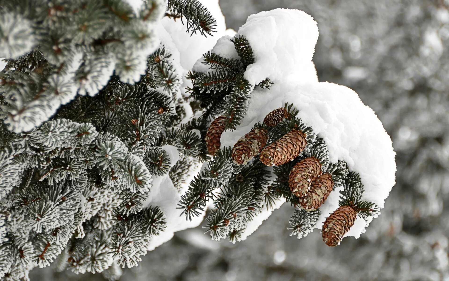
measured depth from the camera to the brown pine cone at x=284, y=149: 50cm
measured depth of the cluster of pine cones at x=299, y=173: 51cm
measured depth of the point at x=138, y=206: 59cm
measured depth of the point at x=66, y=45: 35cm
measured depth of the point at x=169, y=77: 49cm
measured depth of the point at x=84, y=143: 48cm
